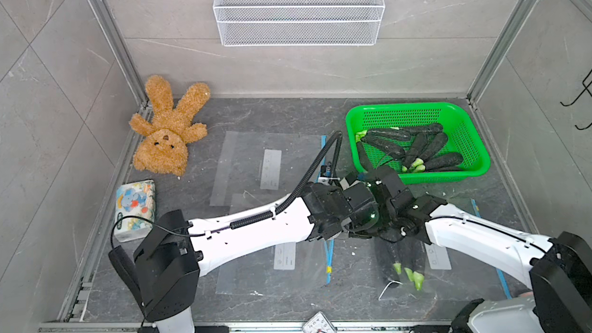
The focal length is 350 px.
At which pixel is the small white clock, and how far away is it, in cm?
(320, 331), 75.4 cm
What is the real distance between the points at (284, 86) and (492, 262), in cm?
86.2
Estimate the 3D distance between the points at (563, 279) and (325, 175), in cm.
41.0
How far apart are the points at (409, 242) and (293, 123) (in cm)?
51.0
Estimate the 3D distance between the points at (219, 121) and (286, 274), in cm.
54.5
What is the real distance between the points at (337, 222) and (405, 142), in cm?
62.5
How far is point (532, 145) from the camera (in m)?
1.00
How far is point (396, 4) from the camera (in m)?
0.99
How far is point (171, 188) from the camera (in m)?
1.00
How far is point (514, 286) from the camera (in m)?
0.83
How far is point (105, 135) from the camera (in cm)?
98.9
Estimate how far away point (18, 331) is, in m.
0.73
